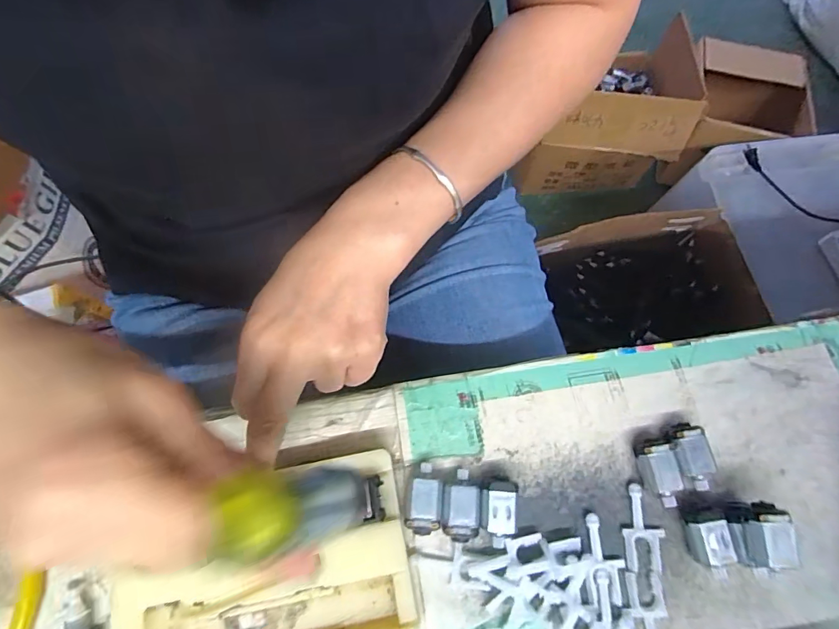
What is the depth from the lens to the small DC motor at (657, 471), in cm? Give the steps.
Edge pixels: (649, 444), (671, 508)
Actual size across the view ≈ 3.6 cm
Apparent size = √((671 − 649)² + (508 − 444)²) = 68 px
Focal length ≈ 440 px
Distance = focal length × actual size ÷ apparent size = 440 × 3.6 ÷ 68 = 23.3 cm
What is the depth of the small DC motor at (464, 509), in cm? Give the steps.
Edge pixels: (464, 468), (460, 541)
Actual size across the view ≈ 3.8 cm
Apparent size = √((464 − 460)² + (541 − 468)²) = 73 px
Distance = focal length × actual size ÷ apparent size = 440 × 3.8 ÷ 73 = 22.9 cm
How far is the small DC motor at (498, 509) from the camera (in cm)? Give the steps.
Edge pixels: (500, 479), (499, 548)
Actual size across the view ≈ 3.6 cm
Apparent size = √((500 − 499)² + (548 − 479)²) = 69 px
Distance = focal length × actual size ÷ apparent size = 440 × 3.6 ÷ 69 = 23.0 cm
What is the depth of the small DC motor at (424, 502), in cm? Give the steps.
Edge pixels: (427, 460), (422, 535)
Actual size across the view ≈ 3.9 cm
Apparent size = √((427 − 422)² + (535 − 460)²) = 75 px
Distance = focal length × actual size ÷ apparent size = 440 × 3.9 ÷ 75 = 22.9 cm
